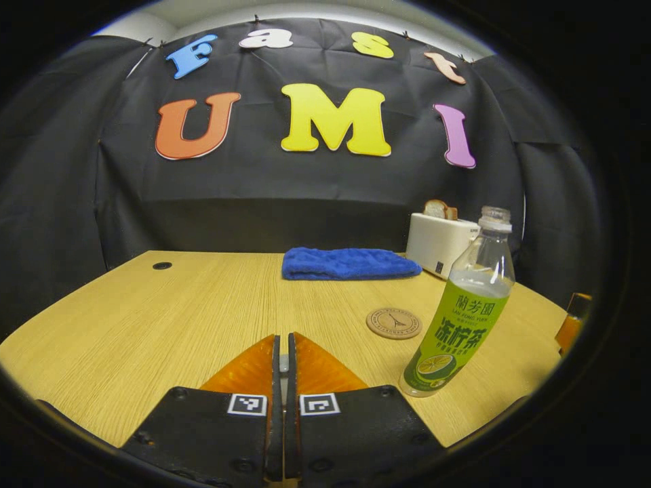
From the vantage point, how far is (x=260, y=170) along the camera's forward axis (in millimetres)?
566

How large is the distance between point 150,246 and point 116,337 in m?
0.508

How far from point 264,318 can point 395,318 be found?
0.665 feet

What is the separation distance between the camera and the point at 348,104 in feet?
1.838

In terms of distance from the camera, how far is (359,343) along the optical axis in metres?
0.254

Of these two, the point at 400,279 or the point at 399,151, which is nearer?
the point at 400,279

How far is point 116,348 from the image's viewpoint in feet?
0.452

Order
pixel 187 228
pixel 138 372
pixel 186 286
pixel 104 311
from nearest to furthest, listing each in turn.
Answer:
pixel 138 372 → pixel 104 311 → pixel 186 286 → pixel 187 228

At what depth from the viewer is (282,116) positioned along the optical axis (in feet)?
1.804

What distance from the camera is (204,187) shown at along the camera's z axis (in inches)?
21.20

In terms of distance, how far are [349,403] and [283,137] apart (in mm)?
671

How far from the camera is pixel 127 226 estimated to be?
497 mm

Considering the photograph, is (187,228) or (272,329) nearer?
(272,329)

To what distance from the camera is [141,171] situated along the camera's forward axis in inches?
18.57

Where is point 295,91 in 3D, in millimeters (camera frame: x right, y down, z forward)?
(-61, -560, 530)

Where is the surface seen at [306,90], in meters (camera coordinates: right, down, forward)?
(-0.024, -0.562, 0.533)

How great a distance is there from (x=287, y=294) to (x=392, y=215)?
0.442m

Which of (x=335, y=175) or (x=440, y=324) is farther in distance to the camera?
(x=335, y=175)

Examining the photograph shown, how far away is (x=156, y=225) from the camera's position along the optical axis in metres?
0.525

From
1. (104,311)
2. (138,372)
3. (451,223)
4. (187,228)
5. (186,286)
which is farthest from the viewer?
(187,228)

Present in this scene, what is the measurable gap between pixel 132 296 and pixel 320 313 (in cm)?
34.3

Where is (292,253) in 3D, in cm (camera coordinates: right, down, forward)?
(-8.1, 2.8, 53.3)

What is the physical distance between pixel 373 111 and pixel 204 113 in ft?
1.795
